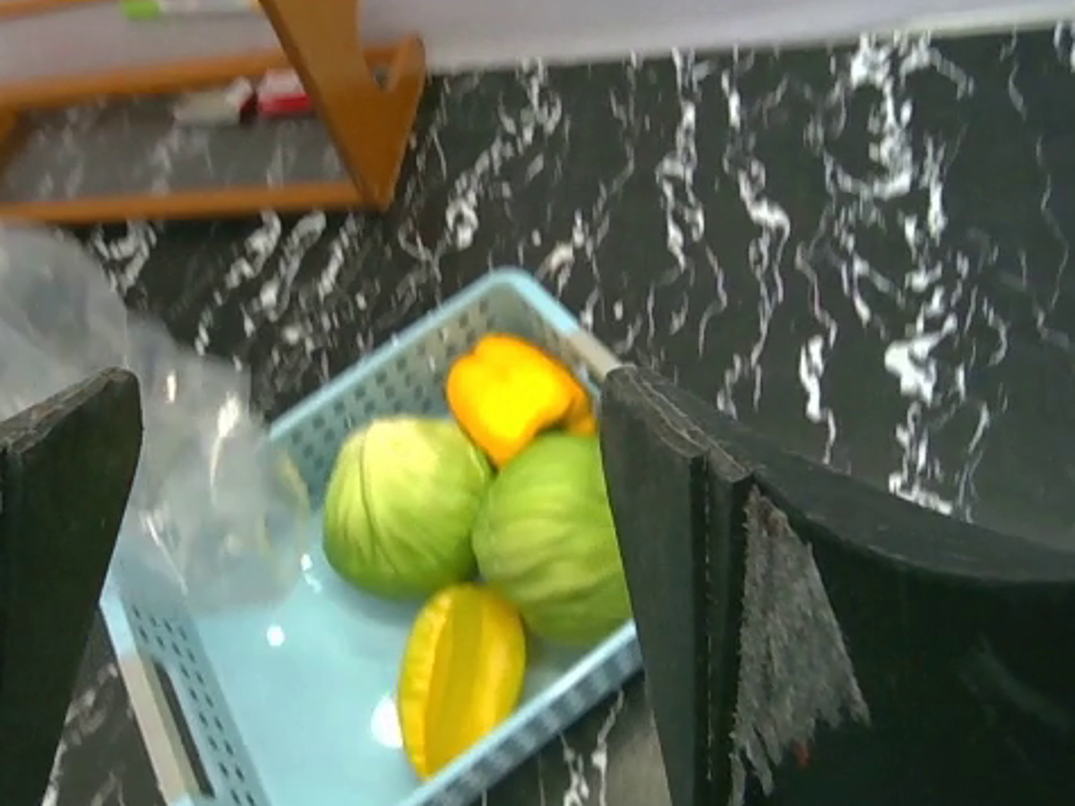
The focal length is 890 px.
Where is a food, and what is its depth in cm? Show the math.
Position in the image: (465, 659)
Endpoints: (399, 681), (521, 681)
Size in pixels = 521 - 399 = 122 px
Actual size ~ 6.1 cm
Depth = focal length * actual size / size in pixels = 890 * 6.1 / 122 = 44.5 cm
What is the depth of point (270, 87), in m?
0.818
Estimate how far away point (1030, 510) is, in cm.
44.2
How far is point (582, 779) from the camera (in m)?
0.430
